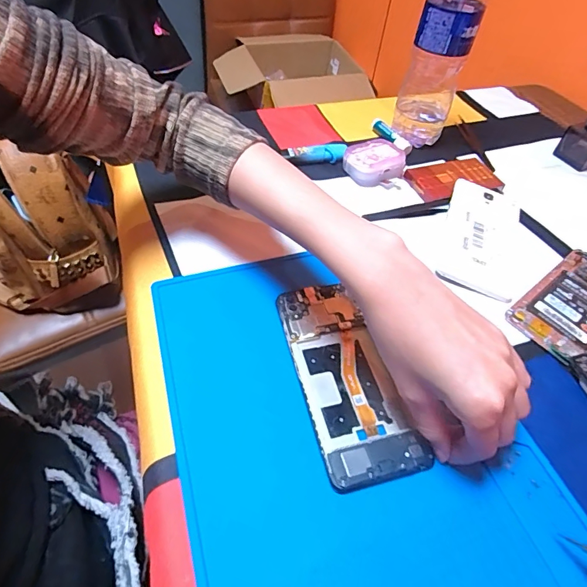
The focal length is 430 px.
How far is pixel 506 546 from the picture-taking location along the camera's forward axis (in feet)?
0.901

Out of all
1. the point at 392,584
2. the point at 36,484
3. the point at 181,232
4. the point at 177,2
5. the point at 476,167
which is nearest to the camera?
the point at 392,584

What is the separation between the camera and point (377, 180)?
47.0 centimetres

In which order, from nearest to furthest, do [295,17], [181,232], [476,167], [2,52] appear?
[2,52], [181,232], [476,167], [295,17]

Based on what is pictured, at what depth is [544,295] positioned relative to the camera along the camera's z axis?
15.46 inches

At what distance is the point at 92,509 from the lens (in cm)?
35.4

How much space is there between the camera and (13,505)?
12.05 inches

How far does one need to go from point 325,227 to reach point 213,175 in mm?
104

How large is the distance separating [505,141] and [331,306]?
1.301 ft

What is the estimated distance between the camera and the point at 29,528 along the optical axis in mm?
312

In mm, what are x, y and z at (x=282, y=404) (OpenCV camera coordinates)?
(-8, 74, 311)

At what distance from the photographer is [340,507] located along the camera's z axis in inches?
10.89

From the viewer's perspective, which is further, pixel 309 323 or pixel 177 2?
pixel 177 2

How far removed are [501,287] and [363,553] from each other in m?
0.245

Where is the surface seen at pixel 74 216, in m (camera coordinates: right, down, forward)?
(-0.301, -0.110, 0.571)

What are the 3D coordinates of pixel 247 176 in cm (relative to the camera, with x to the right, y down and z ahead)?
(-3.3, -8.5, 29.6)

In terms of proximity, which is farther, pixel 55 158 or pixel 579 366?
pixel 55 158

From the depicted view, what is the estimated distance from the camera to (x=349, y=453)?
289mm

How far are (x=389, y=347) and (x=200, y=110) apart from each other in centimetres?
22.4

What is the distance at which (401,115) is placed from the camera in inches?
20.30

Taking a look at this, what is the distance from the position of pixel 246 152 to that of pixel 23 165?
1.285 feet

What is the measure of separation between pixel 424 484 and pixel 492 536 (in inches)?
1.72
